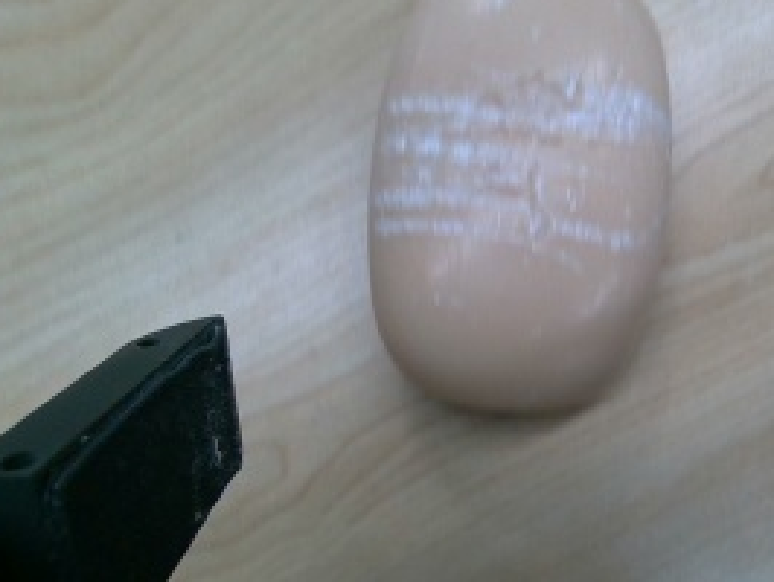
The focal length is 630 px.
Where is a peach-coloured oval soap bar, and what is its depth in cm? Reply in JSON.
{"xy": [522, 161], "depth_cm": 11.4}
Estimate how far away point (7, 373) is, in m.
0.142
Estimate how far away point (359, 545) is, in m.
0.137
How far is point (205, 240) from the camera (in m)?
0.142
